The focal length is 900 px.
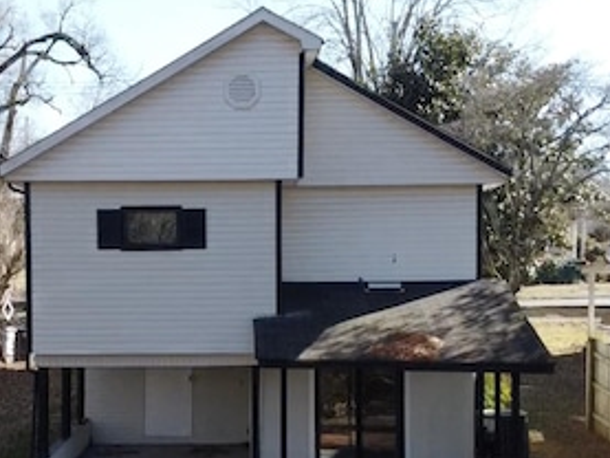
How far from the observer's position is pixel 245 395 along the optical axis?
15505 millimetres

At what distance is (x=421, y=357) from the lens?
36.4ft

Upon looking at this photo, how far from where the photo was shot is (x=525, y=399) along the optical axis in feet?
69.5

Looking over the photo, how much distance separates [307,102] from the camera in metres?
13.6

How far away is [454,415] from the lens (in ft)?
43.0

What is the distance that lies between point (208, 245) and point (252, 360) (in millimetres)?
1701

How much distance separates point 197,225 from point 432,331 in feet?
11.4

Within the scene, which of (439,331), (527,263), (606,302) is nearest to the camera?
(439,331)

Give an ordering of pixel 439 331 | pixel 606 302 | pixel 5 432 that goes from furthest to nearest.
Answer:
1. pixel 606 302
2. pixel 5 432
3. pixel 439 331

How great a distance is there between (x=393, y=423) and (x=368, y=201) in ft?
10.7

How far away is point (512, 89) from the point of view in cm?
2542

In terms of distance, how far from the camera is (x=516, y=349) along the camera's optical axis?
11242 millimetres

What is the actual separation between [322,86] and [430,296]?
3453 mm

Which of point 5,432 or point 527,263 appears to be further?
point 527,263

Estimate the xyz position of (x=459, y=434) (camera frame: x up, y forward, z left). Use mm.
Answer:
(-2956, 13086, -2191)

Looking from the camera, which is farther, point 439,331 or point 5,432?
point 5,432

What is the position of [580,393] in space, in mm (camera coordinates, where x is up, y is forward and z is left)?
(-3895, 21954, -6426)

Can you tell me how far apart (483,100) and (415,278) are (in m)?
12.9

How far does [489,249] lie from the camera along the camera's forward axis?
25.2 m

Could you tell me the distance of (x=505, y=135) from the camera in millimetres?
25314

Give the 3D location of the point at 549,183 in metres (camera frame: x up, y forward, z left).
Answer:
(1.15, 25.23, -6.43)

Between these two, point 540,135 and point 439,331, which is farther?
point 540,135

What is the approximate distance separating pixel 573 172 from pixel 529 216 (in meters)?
1.79
